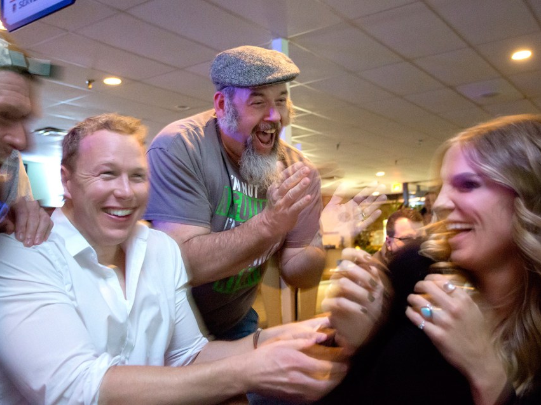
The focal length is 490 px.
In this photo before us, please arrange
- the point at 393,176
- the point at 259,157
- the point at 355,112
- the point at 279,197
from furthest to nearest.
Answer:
the point at 393,176 > the point at 355,112 > the point at 259,157 > the point at 279,197

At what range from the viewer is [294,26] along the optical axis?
418 cm

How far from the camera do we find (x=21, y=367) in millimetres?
997

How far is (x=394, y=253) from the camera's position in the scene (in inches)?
63.2

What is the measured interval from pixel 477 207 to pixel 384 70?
4.35m

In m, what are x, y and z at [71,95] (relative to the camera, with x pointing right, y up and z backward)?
(-2.50, 1.34, -6.05)

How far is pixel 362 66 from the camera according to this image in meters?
5.19

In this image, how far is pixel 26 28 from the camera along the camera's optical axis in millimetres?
4018

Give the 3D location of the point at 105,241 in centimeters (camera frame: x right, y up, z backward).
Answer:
(-44, -10, -128)

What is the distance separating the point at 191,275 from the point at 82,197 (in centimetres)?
59

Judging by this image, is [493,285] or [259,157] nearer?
[493,285]

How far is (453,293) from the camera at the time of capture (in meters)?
1.10

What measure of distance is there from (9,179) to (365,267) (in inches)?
39.3

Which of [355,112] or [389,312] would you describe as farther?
[355,112]

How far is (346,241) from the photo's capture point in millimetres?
1471

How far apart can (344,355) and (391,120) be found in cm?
678

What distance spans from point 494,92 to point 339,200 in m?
5.58

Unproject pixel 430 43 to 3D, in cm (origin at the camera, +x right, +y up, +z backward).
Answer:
(150, 150, -460)

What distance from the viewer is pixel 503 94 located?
20.8 ft

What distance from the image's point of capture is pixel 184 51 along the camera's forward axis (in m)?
4.62

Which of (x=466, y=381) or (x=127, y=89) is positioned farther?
(x=127, y=89)

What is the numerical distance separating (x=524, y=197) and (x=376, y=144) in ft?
27.4

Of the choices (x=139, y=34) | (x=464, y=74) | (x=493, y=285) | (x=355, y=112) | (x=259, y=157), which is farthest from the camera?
(x=355, y=112)
